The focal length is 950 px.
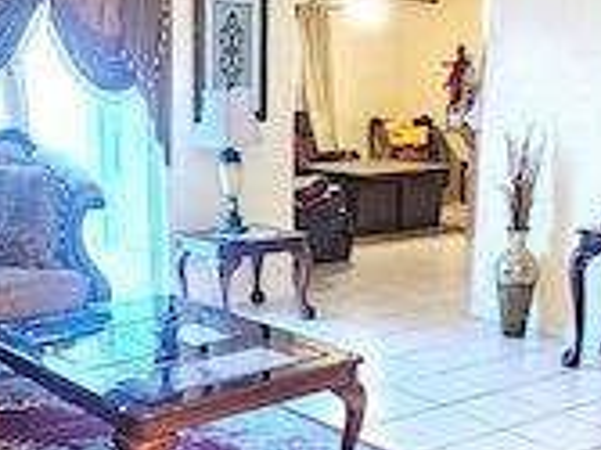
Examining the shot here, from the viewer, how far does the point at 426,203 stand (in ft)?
26.9

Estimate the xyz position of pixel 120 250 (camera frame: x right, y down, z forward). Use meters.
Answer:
(-1.01, 0.15, 5.23)

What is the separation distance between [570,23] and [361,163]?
12.3 ft

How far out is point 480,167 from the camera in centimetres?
506

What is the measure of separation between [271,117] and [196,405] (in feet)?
10.6

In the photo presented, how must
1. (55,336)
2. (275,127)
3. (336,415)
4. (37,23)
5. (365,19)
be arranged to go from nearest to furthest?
(55,336), (336,415), (37,23), (275,127), (365,19)

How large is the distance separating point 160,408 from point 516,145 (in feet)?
9.85

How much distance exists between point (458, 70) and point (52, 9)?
500 cm

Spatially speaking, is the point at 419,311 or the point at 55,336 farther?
the point at 419,311

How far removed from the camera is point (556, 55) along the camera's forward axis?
4.67 metres

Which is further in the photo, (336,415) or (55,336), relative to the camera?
(336,415)

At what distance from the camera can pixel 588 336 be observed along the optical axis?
462 centimetres

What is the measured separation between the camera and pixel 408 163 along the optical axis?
8.32 meters

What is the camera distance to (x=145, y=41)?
4.85 meters

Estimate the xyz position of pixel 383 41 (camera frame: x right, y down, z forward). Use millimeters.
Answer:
(770, -1722, 9436)

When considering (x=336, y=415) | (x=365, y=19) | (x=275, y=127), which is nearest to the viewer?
(x=336, y=415)

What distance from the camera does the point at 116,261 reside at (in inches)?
206

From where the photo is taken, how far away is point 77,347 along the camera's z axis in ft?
9.67

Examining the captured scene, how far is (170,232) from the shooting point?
5094mm

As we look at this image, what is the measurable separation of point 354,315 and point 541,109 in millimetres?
1446

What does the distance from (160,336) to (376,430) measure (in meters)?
0.93

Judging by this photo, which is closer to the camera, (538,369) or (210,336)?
(210,336)

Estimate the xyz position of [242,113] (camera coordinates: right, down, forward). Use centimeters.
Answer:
(-31, -56, 504)
